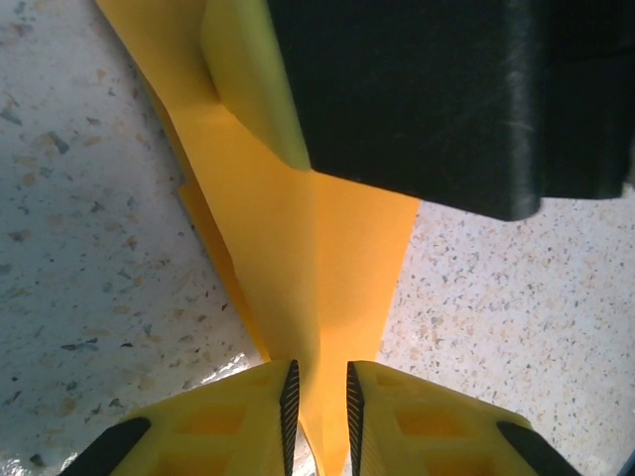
**Quick one: depth of the paper at [298, 248]?
(A) 4 inches (B) 7 inches**
(A)

**Can you see whether the surface at [487, 188] or the surface at [536, 400] is farther from the camera?
(A) the surface at [487, 188] (B) the surface at [536, 400]**
(B)

**Find the distance between the black housing at [446, 99] and the camera. No need to be exact.**
2 inches

**i need the depth for the surface at [386, 302]
(A) 10 inches (B) 1 inch (C) 5 inches (D) 2 inches**
(C)

**what is distance of the surface at [307, 387] to the camera
(A) 4 inches (B) 12 inches (C) 19 inches (D) 7 inches**
(A)

